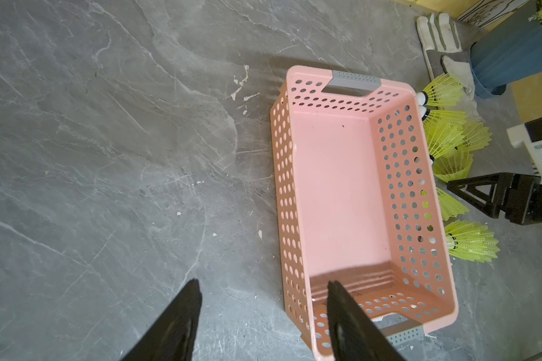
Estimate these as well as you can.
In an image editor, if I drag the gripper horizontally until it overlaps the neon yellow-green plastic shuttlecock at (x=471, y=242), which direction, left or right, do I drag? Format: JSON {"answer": "right"}
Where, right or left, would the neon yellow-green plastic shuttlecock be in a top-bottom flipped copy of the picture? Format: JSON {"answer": "right"}
